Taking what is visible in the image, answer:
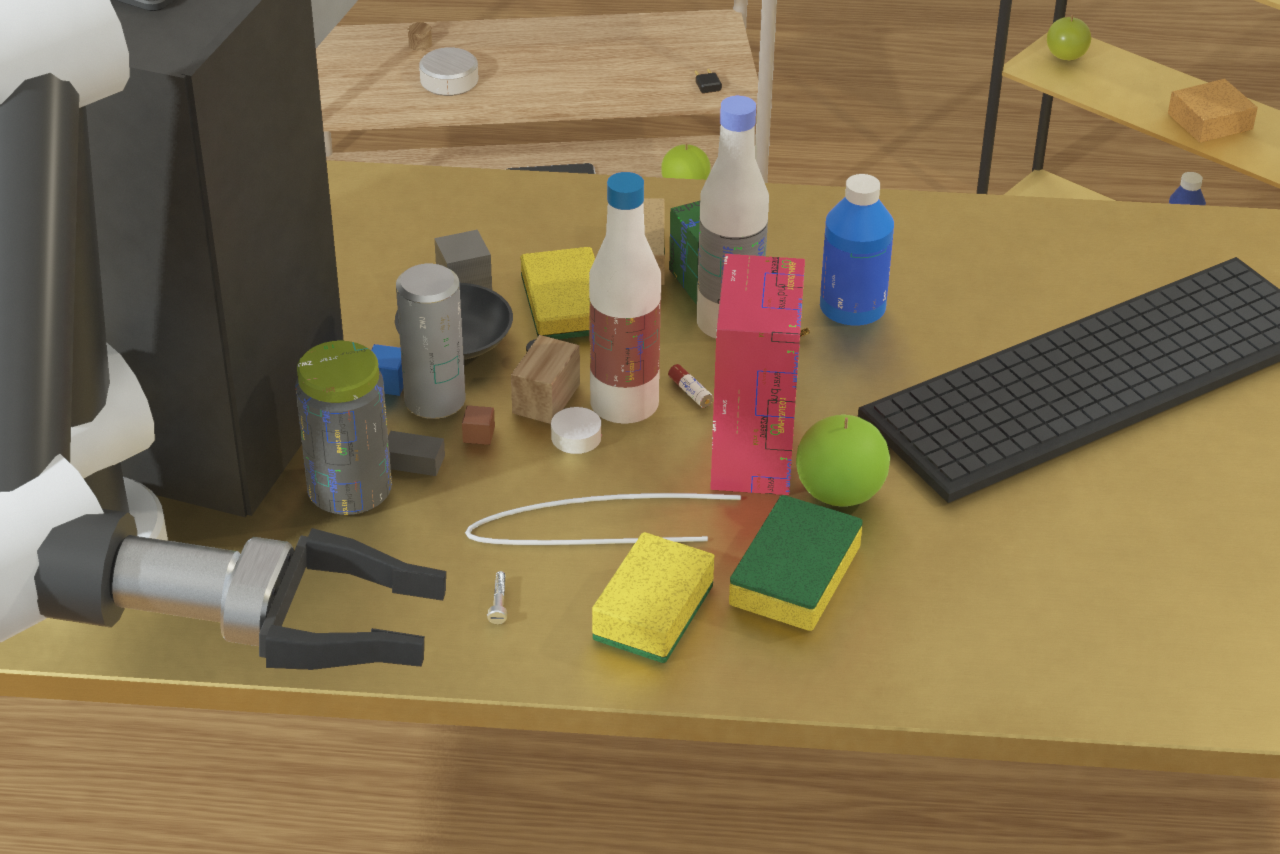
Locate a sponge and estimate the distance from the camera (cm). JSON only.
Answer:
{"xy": [559, 291], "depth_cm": 209.6}

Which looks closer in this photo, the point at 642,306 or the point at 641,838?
the point at 642,306

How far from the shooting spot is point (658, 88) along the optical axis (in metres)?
3.375

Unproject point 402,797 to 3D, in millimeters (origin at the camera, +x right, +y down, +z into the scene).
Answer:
(-274, 428, 2660)

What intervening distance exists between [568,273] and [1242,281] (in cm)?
62.3

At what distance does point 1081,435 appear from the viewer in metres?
1.967

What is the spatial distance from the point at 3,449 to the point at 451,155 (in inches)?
90.09

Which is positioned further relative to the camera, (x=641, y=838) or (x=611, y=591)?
(x=641, y=838)

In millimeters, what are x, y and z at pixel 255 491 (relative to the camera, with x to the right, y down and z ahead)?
(-317, 53, 1897)

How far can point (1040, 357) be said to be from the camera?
2.041 m

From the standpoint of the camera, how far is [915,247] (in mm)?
2195

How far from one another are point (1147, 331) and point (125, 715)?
1.341 meters

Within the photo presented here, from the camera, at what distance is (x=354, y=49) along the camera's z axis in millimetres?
3451

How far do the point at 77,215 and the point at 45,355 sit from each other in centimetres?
19.4

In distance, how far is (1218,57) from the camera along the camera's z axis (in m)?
3.913

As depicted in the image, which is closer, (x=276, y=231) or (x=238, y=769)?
(x=276, y=231)

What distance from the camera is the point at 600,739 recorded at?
2730mm

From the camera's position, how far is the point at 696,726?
68.66 inches
